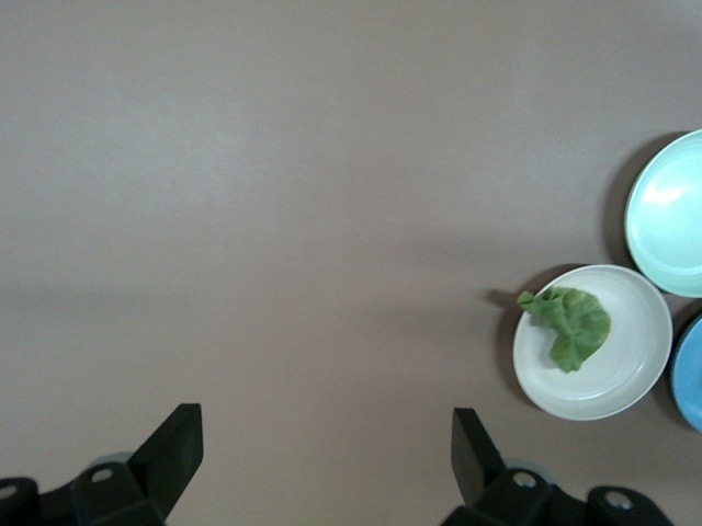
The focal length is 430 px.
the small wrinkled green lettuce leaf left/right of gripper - Right
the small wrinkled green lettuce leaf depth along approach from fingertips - 34 centimetres
